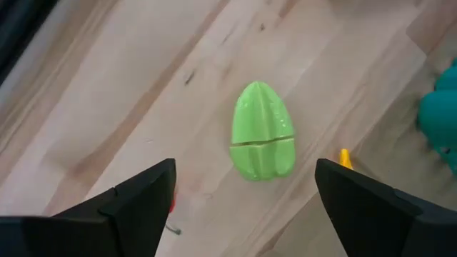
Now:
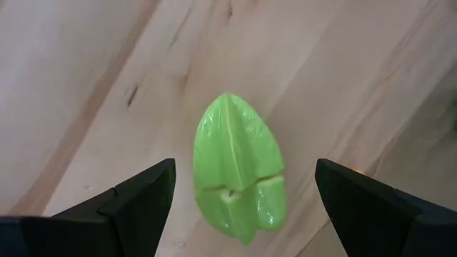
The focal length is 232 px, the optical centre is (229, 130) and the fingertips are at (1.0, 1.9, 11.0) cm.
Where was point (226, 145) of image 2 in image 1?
[258, 112]
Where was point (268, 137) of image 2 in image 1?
[284, 112]
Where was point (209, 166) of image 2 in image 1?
[245, 127]
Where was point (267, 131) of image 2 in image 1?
[284, 108]
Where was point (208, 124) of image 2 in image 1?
[245, 99]
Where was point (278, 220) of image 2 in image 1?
[289, 168]
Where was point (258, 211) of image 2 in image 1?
[276, 160]
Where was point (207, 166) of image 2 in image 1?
[243, 127]
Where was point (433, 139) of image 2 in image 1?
[400, 131]
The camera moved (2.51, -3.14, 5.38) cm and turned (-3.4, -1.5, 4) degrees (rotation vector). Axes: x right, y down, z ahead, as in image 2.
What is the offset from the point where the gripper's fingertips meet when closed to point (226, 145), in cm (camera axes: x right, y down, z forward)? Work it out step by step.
In image 1: (258, 112)
Lens distortion: small
Without the rotation = (258, 112) rotated by (3.4, 1.5, -4) degrees = (263, 96)
Shift in y = 96 - 145 = -49 px
Pixels from centre = 96 - 130 = -34 px
Depth = (focal length * move down - pixels from centre * move ahead) / shift = (232 * (-3.14) - (-34) * 5.38) / (-49) = (-728.48 - (-182.92)) / (-49) = -545.56 / (-49) = 11.1 cm
Right of the camera = (x - centre x) * depth / focal length = (226 - 229) * 11.1 / 232 = -0.1 cm
Down from the camera = (y - centre y) * depth / focal length = (145 - 130) * 11.1 / 232 = 0.7 cm
From the fingertips = (right, down, depth) - fingertips = (-0.1, 0.7, 11.1) - (1.0, 1.9, 11.0) = (-1.1, -1.2, 0.1) cm
Between the fingers? maybe
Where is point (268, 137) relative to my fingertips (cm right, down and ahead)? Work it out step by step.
In image 1: (284, 112)
Lens distortion: small
Without the rotation = (284, 112) rotated by (3.4, 1.5, -4) degrees = (289, 94)
Shift in y = 94 - 137 = -43 px
Pixels from centre = 94 - 130 = -36 px
Depth = (focal length * move down - pixels from centre * move ahead) / shift = (232 * (-3.14) - (-36) * 5.38) / (-43) = (-728.48 - (-193.68)) / (-43) = -534.8 / (-43) = 12.4 cm
Right of the camera = (x - centre x) * depth / focal length = (268 - 229) * 12.4 / 232 = 2.1 cm
Down from the camera = (y - centre y) * depth / focal length = (137 - 130) * 12.4 / 232 = 0.4 cm
From the fingertips = (right, down, depth) - fingertips = (2.1, 0.4, 12.4) - (1.0, 1.9, 11.0) = (1.1, -1.5, 1.4) cm
Between the fingers? no
